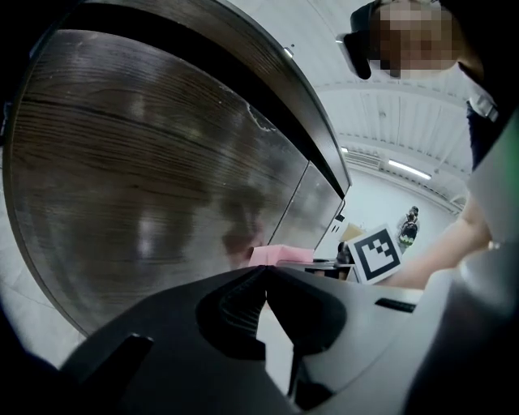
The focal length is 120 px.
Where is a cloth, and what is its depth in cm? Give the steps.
Location: (280, 255)
Edge pixels: (250, 256), (313, 253)
Span in the image = sqrt((313 - 250)**2 + (256 - 253)**2) = 63 px
True span ~ 11.4 cm
Distance = focal length * true span / span in the image = 120 * 11.4 / 63 = 21.7 cm
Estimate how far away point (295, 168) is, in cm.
19.2
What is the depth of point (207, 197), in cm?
12.1
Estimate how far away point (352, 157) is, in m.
3.477
